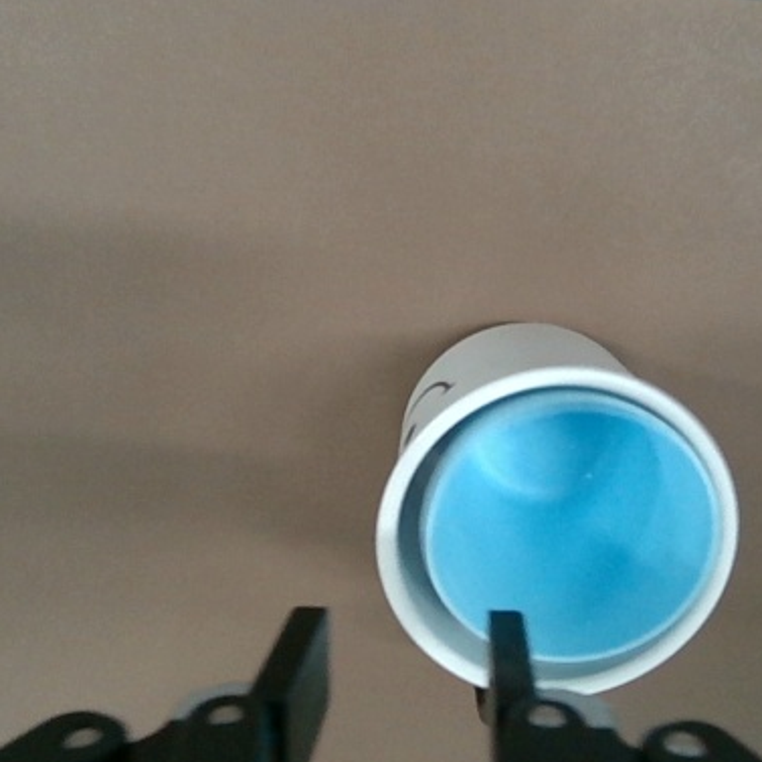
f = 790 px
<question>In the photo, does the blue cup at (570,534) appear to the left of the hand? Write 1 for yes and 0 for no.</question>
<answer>0</answer>
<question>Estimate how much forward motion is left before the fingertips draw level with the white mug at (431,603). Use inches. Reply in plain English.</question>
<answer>Along the gripper's pointing direction, the white mug at (431,603) lies ahead of the fingertips by 1.5 inches.</answer>
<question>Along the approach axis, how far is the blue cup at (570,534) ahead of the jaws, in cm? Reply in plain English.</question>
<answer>The approach-axis offset between the TCP and the blue cup at (570,534) is 9.3 centimetres.</answer>
